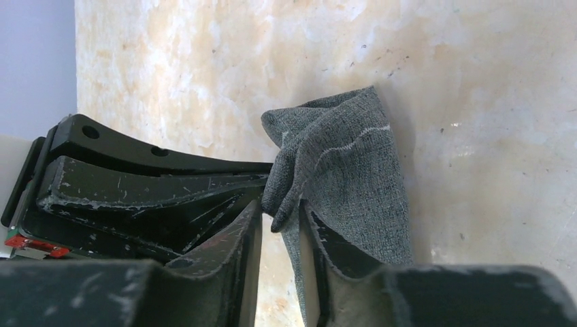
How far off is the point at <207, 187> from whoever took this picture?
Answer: ~15.3cm
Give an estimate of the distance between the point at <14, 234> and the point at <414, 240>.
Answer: ~18.0cm
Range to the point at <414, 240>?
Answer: ~16.3cm
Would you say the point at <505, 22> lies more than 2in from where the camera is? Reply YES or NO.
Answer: YES
